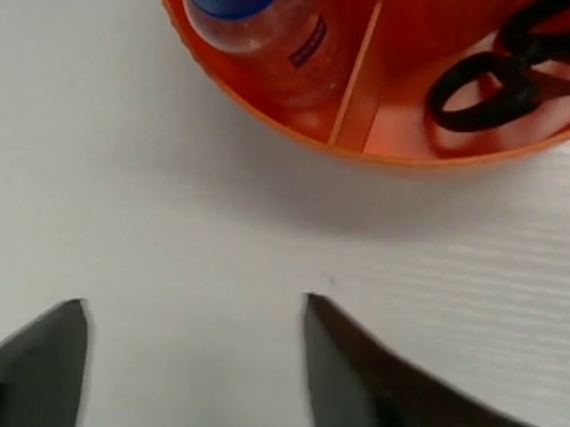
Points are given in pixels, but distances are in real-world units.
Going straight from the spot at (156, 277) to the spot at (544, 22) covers 168 millimetres.
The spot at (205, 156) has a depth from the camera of 269 millimetres.
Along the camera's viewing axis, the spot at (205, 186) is 269 millimetres out.
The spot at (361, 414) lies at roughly 95 millimetres from the camera.
